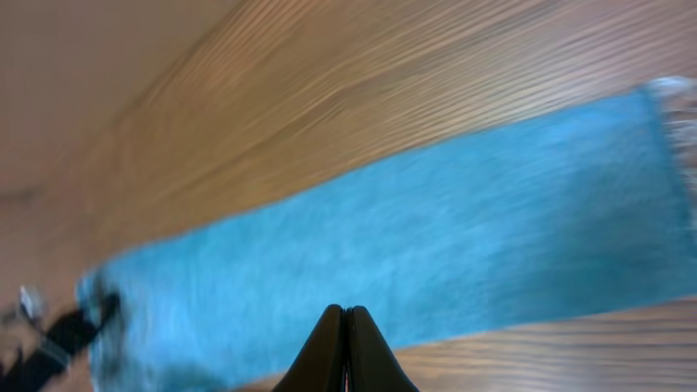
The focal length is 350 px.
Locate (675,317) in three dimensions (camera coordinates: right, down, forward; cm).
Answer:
(20.5, 7.6, 21.7)

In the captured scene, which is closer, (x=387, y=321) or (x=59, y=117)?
(x=387, y=321)

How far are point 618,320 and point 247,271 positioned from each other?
36.3 cm

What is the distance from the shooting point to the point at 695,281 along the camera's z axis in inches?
8.30

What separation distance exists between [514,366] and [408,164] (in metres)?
0.18

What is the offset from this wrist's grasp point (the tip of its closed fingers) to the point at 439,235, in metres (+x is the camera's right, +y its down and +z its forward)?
(0.079, 0.000, 0.201)

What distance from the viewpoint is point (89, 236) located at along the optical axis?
68.9cm

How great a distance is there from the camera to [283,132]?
1.255ft

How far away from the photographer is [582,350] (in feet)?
0.81

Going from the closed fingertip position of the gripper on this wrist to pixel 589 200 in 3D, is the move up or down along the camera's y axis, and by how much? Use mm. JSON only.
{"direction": "up", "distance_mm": 30}

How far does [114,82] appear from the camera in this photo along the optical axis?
0.48 meters

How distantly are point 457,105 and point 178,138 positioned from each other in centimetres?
38.7

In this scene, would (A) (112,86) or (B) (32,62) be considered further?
(A) (112,86)

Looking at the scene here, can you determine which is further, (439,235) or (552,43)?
(439,235)

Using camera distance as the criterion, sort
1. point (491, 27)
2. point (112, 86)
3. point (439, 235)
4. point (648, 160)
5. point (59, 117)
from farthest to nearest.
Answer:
point (59, 117) → point (112, 86) → point (439, 235) → point (491, 27) → point (648, 160)

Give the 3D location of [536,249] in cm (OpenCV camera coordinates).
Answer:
(13.9, 4.1, 25.6)

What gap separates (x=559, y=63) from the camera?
0.783 feet

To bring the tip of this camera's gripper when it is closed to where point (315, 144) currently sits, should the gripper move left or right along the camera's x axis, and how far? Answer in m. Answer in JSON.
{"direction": "left", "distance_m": 0.030}

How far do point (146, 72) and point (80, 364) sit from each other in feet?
2.28

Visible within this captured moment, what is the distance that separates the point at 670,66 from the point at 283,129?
1.026 ft

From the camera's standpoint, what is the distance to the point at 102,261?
26.17 inches

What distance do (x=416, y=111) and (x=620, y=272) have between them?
0.604ft

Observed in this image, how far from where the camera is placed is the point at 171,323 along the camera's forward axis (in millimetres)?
546

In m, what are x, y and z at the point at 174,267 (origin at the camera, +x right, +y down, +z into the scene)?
(-0.255, 0.109, 0.526)

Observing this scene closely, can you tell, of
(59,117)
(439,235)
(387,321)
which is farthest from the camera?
(59,117)

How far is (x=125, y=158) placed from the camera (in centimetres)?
58.0

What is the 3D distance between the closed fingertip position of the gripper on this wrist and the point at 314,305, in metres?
0.30
